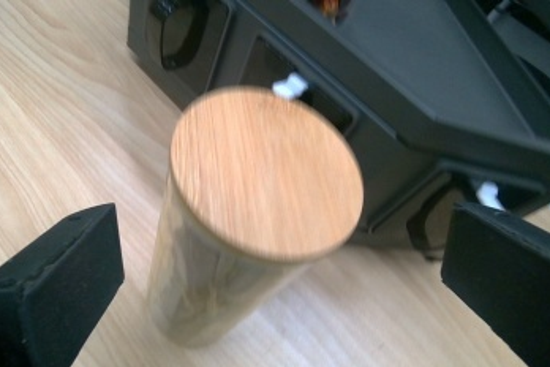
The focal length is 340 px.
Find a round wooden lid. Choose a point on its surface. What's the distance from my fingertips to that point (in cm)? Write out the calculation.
Where the fingertips would meet: at (276, 209), depth ~ 11.2 cm
Round wooden lid: at (264, 168), depth ~ 11.7 cm
Ahead = object depth - fingertip depth = 11.7 - 11.2 = 0.5 cm
Right of the fingertips ~ -0.4 cm
Down from the fingertips ~ -1.4 cm
Straight-line distance = sqrt(ahead**2 + right**2 + down**2) = sqrt(0.5**2 + (-0.4)**2 + (-1.4)**2) = 1.5 cm
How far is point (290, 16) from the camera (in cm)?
20.0
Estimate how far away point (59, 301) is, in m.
0.06
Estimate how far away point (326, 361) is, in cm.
24.1
